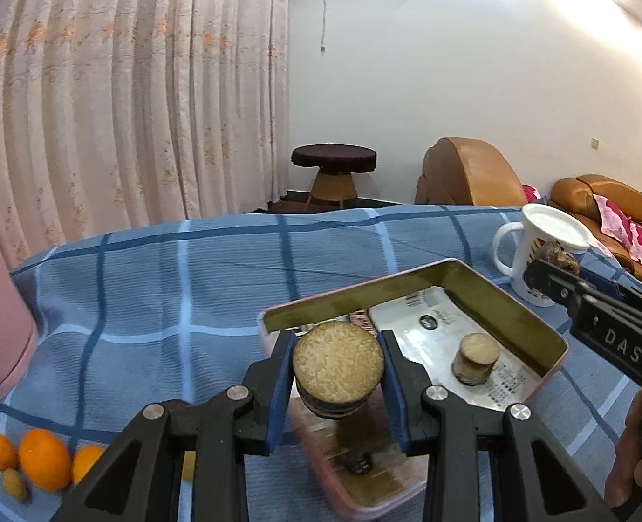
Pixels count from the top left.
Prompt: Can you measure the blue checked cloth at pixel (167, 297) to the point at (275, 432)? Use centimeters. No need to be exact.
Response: Roughly 23 cm in a straight line.

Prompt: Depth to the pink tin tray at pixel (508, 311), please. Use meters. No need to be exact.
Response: It's about 0.21 m away.

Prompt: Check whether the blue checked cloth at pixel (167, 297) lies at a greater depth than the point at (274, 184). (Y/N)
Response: N

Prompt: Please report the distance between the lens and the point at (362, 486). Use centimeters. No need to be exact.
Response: 13 cm, roughly.

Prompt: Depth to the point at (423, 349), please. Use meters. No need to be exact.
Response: Around 0.22 m.

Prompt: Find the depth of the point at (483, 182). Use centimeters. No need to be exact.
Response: That's 103 cm.

